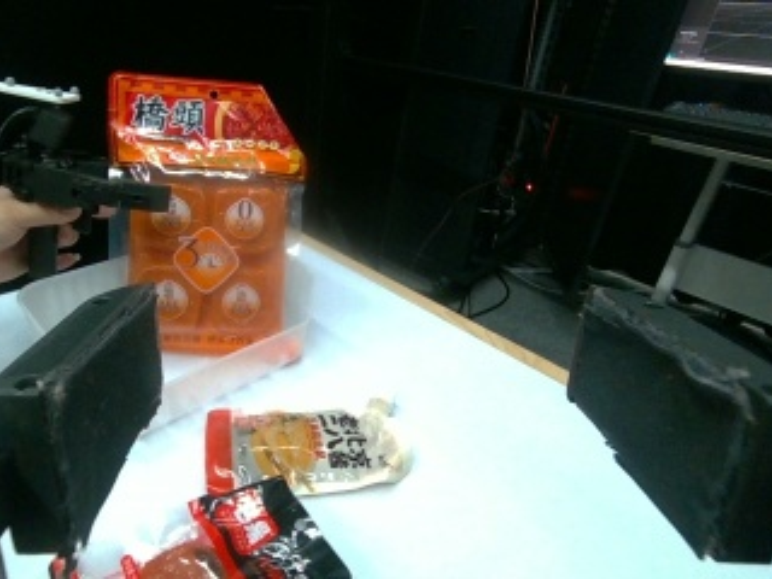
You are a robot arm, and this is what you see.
Q1. Taking the tall orange multi-pack snack bag located at [199, 131] as the starting point, is the packet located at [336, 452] up or down in the frame?
A1. down

Q2. Keeping the tall orange multi-pack snack bag located at [199, 131] where it is, which way must the packet be moved to reach it, right or left?
A2. left

Q3. Considering the gripper fingers open to 20 cm, is the tall orange multi-pack snack bag located at [199, 131] too wide to fit between them?
A3. no

